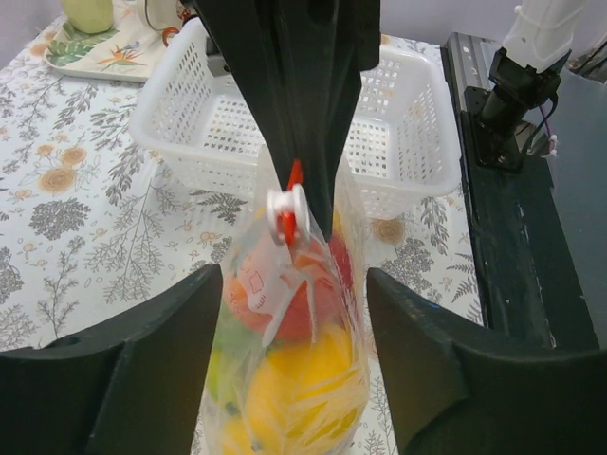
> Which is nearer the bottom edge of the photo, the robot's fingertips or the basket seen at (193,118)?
the robot's fingertips
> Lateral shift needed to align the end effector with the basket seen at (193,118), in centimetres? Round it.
left 14cm
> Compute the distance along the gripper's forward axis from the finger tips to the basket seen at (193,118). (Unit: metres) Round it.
roughly 0.35m
